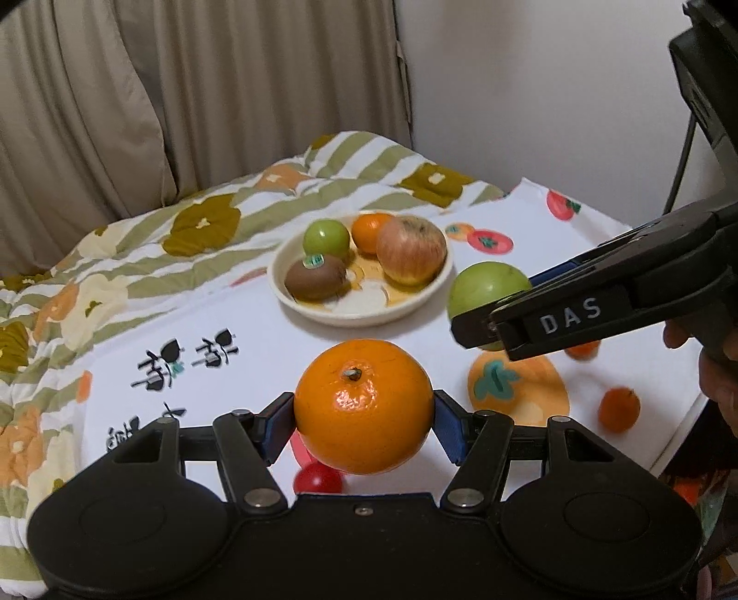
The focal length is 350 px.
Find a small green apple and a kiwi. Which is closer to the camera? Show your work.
Small green apple: pixel (488, 282), depth ≈ 17.7 cm
Kiwi: pixel (318, 276), depth ≈ 33.8 cm
Compare the depths: 17.7 < 33.8
Closer: small green apple
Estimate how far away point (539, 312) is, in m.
0.099
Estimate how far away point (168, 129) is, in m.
0.953
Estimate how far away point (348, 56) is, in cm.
111.9
